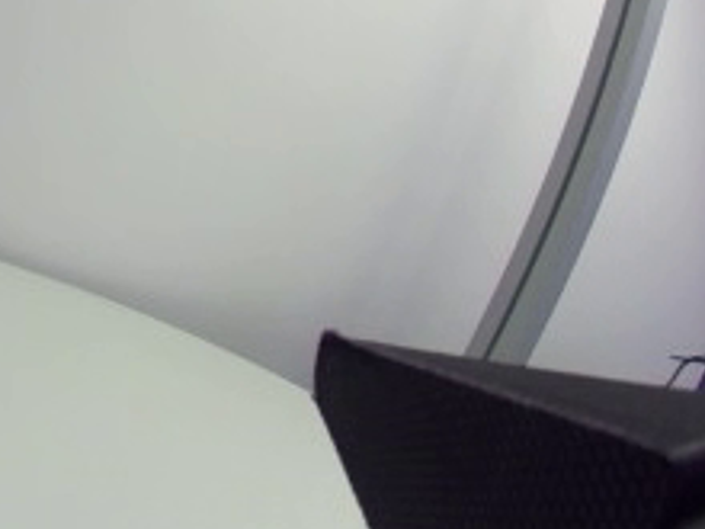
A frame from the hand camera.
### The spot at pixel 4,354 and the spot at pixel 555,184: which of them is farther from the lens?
The spot at pixel 555,184.

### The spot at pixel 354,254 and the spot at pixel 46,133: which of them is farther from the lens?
The spot at pixel 354,254.

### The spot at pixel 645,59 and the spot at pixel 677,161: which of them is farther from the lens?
The spot at pixel 677,161.

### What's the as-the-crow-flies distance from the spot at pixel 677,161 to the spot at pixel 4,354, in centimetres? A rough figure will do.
Roughly 107cm.

